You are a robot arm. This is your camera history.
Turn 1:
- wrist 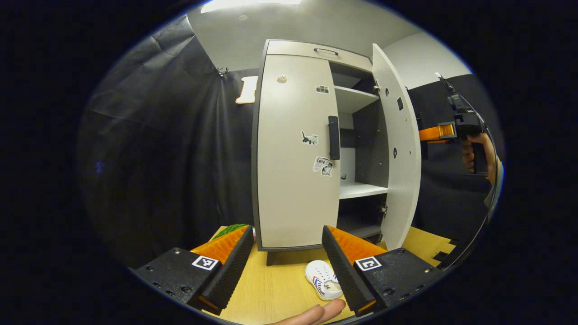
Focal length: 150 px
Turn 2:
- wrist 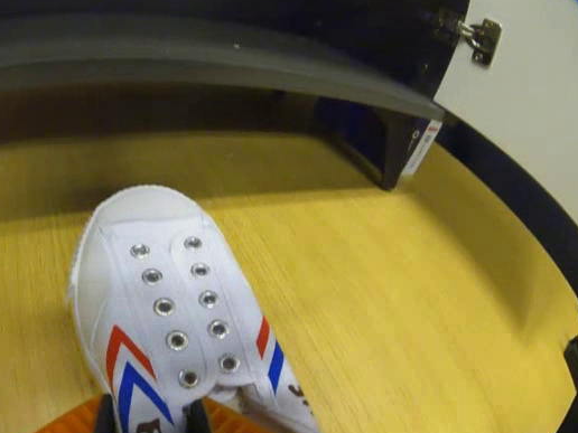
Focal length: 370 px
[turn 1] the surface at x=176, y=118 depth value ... 18 inches
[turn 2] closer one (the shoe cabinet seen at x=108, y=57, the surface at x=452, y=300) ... The shoe cabinet seen at x=108, y=57
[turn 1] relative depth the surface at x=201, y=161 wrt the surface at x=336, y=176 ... 14 inches
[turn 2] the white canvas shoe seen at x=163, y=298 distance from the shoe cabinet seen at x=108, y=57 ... 5 inches
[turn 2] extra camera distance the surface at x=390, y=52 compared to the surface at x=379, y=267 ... 3 inches
